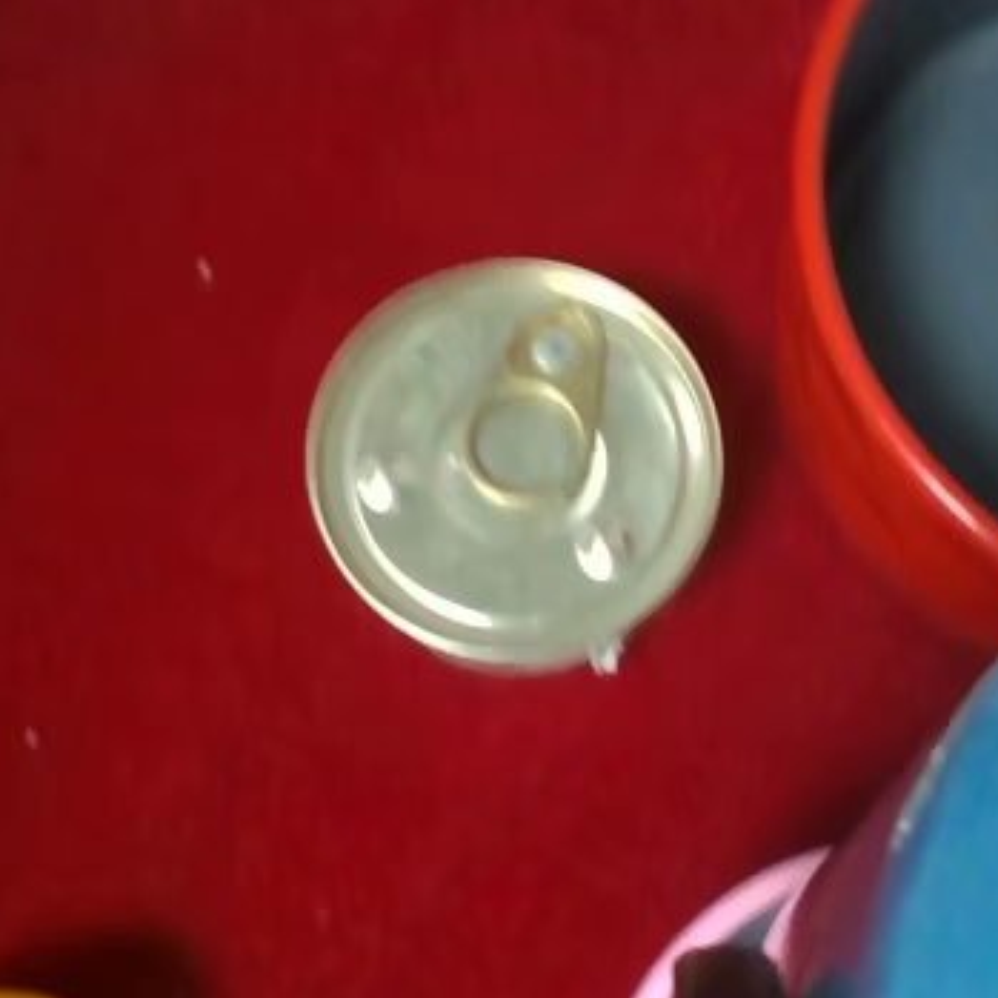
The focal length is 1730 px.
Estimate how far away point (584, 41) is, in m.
0.337
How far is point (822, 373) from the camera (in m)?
0.261
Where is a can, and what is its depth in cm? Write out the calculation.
Position in the image: (516, 441)
Endpoints: (349, 336), (679, 583)
Span in the image = √((679 − 349)² + (583 − 336)²) = 412 px
Actual span ≈ 6.8 cm
Distance = focal length × actual span / span in the image = 1730 × 6.8 / 412 = 28.6 cm
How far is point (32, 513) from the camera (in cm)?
31.0
